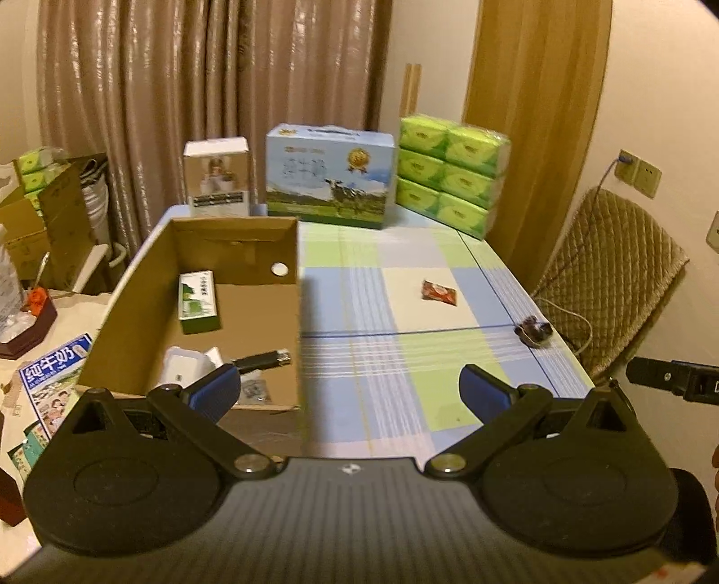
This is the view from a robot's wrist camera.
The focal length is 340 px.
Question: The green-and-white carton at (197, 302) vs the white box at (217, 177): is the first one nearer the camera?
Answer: Yes.

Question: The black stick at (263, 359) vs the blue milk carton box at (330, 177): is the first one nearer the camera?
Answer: Yes.

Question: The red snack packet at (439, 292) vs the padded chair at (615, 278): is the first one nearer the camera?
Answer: Yes.

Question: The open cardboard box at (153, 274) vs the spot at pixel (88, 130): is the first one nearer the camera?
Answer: Yes.

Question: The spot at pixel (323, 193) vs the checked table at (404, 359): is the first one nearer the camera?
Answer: No.

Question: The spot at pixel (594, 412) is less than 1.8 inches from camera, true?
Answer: No.

